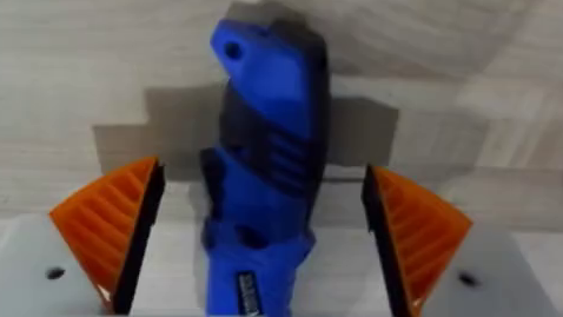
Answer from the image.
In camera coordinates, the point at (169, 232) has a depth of 245 mm.
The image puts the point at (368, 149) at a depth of 229 mm.
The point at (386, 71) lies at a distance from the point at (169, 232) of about 147 mm.
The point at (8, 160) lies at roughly 210 mm from the camera.
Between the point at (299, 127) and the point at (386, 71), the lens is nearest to the point at (299, 127).
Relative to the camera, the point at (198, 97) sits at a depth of 203 mm.
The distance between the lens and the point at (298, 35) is 184 mm.
